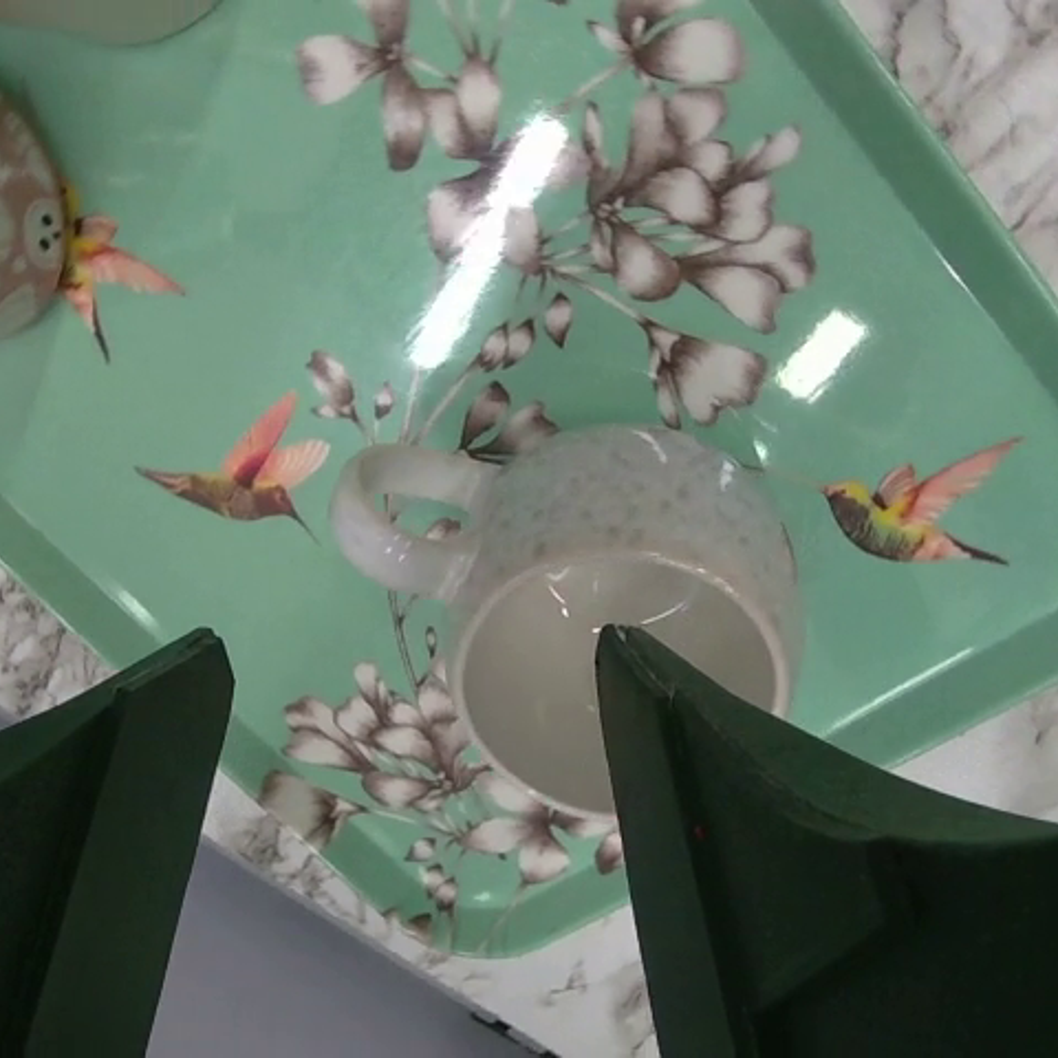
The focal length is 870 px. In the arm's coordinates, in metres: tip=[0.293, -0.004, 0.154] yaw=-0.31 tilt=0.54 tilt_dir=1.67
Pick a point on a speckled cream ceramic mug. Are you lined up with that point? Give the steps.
Speckled cream ceramic mug: pixel (638, 527)
Where the gripper would land: (490, 506)
Gap right in the image: about 0.037 m
Gap up in the image: about 0.005 m, ignoring height (the point only appears below the landing spot because of the viewpoint)
Image right, in the arm's axes = (cos(yaw), sin(yaw)) = (cos(-0.31), sin(-0.31)) = (0.952, -0.305)
Image up, in the arm's axes = (-sin(yaw), cos(yaw)) = (0.305, 0.952)
Move = gap right * image right + gap up * image up = 0.037 * (0.952, -0.305) + 0.005 * (0.305, 0.952) = (0.037, -0.007) m
New position = tip + move = (0.293, -0.004) + (0.037, -0.007) = (0.330, -0.011) m
Distance to move = sqrt(0.037^2 + (-0.007)^2) = 0.038 m
Lined up (within 0.02 m)? 0.038 >= 0.02, so no
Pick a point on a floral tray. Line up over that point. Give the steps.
Floral tray: pixel (477, 225)
Where the gripper would land: (490, 506)
Gap right in the image: about -0.015 m
Gap up in the image: about 0.063 m
Image right, in the arm's axes = (cos(yaw), sin(yaw)) = (cos(-0.31), sin(-0.31)) = (0.952, -0.305)
Image up, in the arm's axes = (-sin(yaw), cos(yaw)) = (0.305, 0.952)
Move = gap right * image right + gap up * image up = -0.015 * (0.952, -0.305) + 0.063 * (0.305, 0.952) = (0.005, 0.065) m
New position = tip + move = (0.293, -0.004) + (0.005, 0.065) = (0.298, 0.061) m
Distance to move = sqrt(0.005^2 + 0.065^2) = 0.065 m
Lined up already (within 0.02 m)? 0.065 >= 0.02, so no
